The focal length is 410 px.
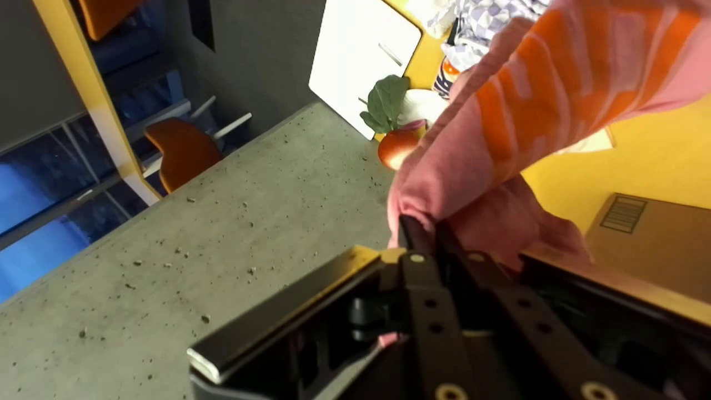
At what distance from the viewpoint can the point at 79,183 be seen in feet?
10.735

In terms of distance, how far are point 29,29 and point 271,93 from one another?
1.400 meters

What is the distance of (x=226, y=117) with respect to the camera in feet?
10.574

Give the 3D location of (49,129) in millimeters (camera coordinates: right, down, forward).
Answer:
(-2078, -479, 2773)

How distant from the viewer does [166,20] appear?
2907mm

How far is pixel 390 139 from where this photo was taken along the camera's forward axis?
0.722 m

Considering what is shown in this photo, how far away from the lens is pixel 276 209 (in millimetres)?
776

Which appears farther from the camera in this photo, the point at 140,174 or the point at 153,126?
the point at 140,174

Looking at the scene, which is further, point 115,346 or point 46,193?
point 46,193

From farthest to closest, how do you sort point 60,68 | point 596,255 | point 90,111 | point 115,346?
1. point 90,111
2. point 60,68
3. point 115,346
4. point 596,255

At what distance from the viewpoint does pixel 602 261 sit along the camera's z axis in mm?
523

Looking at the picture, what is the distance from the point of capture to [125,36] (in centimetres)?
283.3

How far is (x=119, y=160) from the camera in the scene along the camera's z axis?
3.180 metres

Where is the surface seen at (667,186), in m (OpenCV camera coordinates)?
(0.425, -0.018, 0.554)

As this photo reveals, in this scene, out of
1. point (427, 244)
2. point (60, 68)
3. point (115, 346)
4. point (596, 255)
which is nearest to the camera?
point (427, 244)

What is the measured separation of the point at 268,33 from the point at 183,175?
98.3 centimetres

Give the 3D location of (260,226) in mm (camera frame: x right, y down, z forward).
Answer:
(-175, 49, 750)

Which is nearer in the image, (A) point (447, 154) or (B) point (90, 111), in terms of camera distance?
(A) point (447, 154)

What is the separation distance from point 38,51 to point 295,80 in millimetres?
1577

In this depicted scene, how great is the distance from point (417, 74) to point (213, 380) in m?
0.720

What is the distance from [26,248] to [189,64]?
6.178 feet

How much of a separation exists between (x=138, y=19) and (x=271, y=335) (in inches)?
132.96

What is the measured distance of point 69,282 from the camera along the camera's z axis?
637mm
